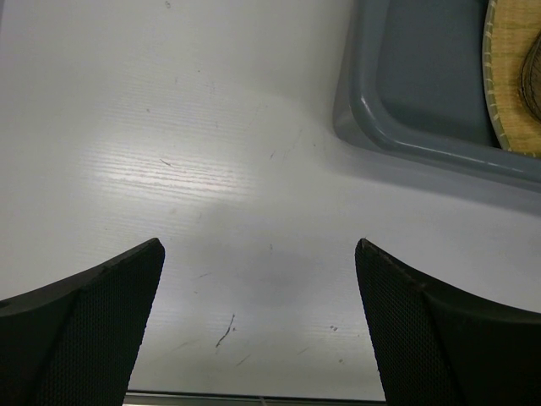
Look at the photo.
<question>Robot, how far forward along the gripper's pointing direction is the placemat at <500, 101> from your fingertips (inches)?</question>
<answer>10.4 inches.</answer>
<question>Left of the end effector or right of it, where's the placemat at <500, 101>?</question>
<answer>Right.</answer>
